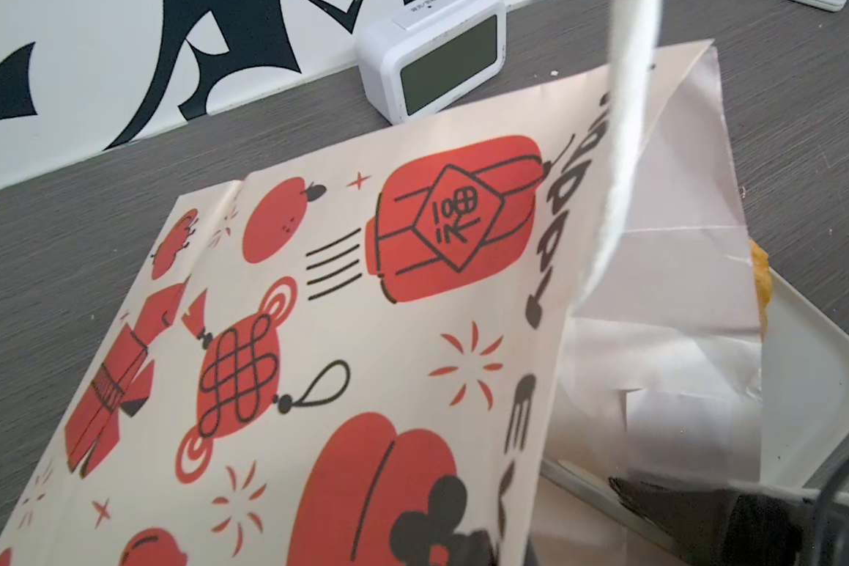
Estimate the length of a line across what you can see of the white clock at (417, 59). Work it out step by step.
Physical size ≈ 14.1 cm
Endpoints: (364, 87), (505, 14)
Size in the image = √((505 − 364)² + (87 − 14)²) = 159 px
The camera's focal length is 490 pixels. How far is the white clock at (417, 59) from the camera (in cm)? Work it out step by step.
Distance = focal length × physical size ÷ size in the image = 490 × 14.1 ÷ 159 = 43.5 cm
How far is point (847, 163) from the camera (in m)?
0.44
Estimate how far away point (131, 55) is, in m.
0.42
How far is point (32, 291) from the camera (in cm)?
36.4
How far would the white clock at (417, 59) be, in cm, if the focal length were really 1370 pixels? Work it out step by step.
Distance = focal length × physical size ÷ size in the image = 1370 × 14.1 ÷ 159 = 121.5 cm
